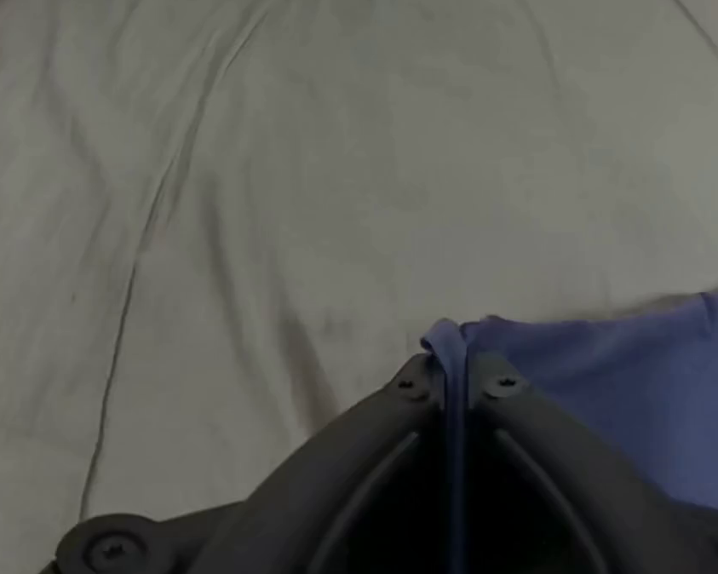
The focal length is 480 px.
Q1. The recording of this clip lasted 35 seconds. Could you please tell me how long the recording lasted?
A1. 35 seconds

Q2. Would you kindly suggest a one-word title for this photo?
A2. Grasp

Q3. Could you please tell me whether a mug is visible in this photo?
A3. No, there is no mug visible in the photo.

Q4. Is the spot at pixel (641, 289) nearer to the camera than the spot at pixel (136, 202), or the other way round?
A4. The spot at pixel (641, 289).

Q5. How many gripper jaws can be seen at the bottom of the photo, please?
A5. Two jaws

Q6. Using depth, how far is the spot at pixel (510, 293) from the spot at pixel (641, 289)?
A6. Approx. 0.077 meters.

